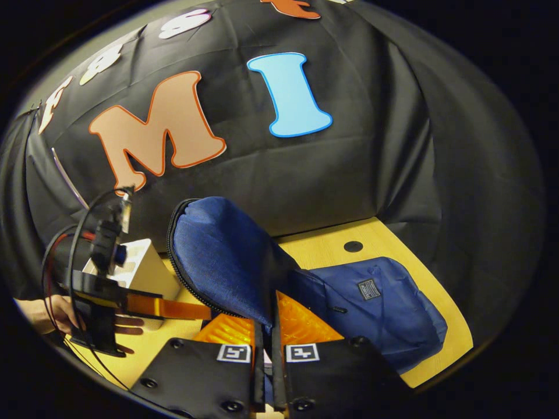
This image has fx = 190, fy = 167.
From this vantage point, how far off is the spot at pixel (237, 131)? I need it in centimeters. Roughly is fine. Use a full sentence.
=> The scene depth at the spot at pixel (237, 131) is 41 cm.
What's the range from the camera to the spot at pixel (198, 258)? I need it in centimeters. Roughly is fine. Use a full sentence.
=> In this image, the depth of the spot at pixel (198, 258) is roughly 10 cm.
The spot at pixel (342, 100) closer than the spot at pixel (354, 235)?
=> yes
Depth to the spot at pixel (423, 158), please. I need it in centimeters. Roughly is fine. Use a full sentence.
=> The camera's distance to the spot at pixel (423, 158) comes out to 45 cm.
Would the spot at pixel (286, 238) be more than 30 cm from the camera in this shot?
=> yes
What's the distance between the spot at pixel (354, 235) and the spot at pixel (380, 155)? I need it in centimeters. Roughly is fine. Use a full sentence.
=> The 3D distance between the spot at pixel (354, 235) and the spot at pixel (380, 155) comes to 29 cm.
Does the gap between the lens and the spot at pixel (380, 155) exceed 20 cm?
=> yes
